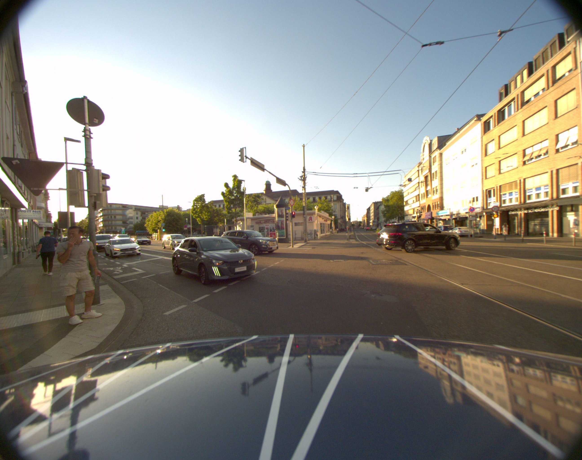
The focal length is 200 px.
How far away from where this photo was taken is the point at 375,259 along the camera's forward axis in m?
10.3

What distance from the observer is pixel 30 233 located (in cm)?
1901

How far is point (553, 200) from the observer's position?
18.9 meters

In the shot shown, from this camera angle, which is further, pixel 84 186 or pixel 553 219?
pixel 553 219

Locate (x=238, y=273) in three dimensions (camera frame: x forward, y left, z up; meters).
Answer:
(6.05, 1.59, -1.21)

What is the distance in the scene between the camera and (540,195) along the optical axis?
2048 centimetres

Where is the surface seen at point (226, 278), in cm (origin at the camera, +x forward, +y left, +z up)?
(592, 191, -134)

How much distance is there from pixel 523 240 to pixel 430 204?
3317cm

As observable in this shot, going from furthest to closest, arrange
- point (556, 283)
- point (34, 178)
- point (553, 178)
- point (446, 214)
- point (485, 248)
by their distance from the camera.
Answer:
point (446, 214)
point (553, 178)
point (485, 248)
point (556, 283)
point (34, 178)

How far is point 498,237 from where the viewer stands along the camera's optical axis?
23.1m

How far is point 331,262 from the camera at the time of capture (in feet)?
33.0

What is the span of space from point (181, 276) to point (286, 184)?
11.6 metres

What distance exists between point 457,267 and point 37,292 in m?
14.3

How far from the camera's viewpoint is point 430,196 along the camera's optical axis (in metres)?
48.6

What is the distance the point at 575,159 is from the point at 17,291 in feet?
114

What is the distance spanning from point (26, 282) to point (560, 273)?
18612 mm

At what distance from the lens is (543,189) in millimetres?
20147

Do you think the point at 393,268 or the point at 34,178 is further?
the point at 393,268

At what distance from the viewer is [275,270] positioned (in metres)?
8.68

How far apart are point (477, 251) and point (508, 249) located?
250 centimetres

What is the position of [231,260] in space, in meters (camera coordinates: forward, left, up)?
(6.26, 1.85, -0.87)

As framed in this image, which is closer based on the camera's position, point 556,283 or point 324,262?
point 556,283

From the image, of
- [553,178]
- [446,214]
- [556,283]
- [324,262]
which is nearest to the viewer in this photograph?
[556,283]
